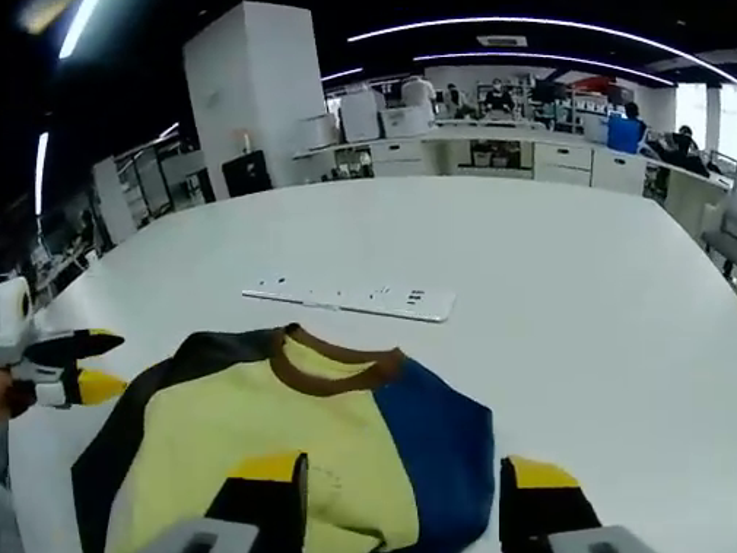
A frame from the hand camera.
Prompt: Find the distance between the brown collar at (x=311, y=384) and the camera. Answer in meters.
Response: 0.249 meters

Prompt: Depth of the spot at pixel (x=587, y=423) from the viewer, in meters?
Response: 0.164 meters

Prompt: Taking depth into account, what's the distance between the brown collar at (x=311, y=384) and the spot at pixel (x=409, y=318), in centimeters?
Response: 12.2 centimeters

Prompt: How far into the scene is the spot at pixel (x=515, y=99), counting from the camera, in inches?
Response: 178.5 inches

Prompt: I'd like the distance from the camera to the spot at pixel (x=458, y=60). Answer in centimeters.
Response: 517.5 centimeters

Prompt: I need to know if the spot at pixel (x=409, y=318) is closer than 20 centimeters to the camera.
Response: No

